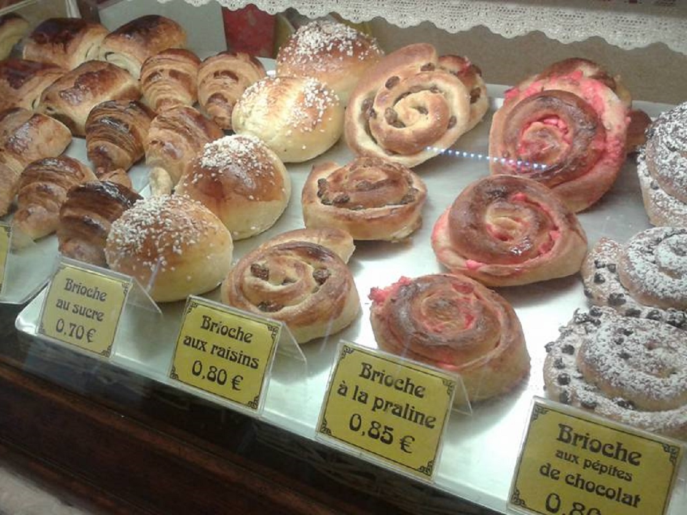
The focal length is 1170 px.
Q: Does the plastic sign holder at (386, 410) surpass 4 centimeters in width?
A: yes
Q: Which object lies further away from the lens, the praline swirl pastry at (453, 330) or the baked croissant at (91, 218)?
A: baked croissant
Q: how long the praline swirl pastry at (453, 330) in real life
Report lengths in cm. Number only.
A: 11.5
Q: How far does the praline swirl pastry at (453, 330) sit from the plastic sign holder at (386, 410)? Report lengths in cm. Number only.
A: 9.1
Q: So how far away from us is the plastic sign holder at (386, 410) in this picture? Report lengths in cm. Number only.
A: 71.1
